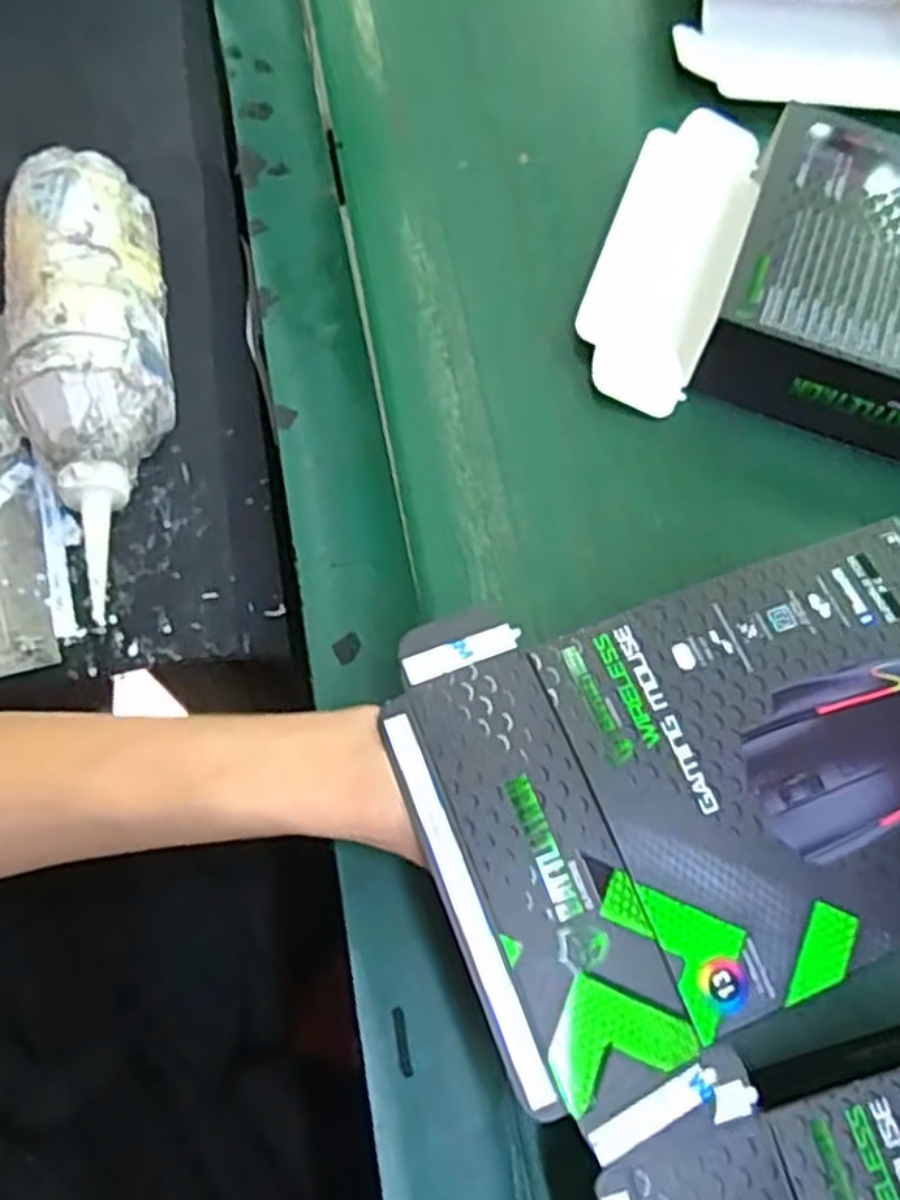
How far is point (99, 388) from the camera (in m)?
0.405
